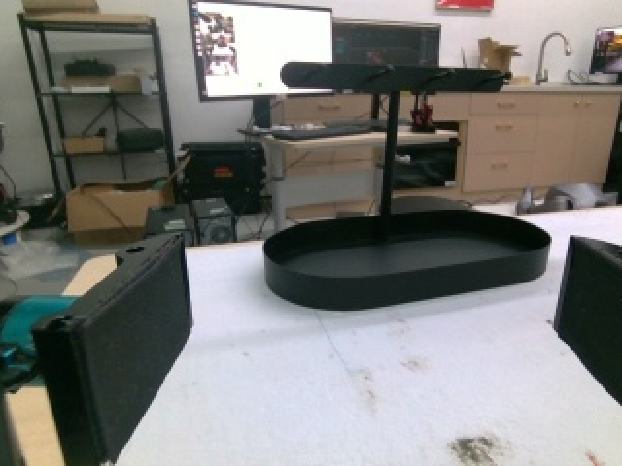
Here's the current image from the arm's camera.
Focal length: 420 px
pixel (224,96)/pixel (521,84) closer to camera = pixel (224,96)
pixel (253,185) depth beyond pixel (240,257) = 235 cm
dist pixel (224,96) to pixel (228,45) = 19 cm
pixel (228,45) distance to camera = 166 cm
nearer to lens (pixel (354,235) / pixel (179,362)) = pixel (179,362)
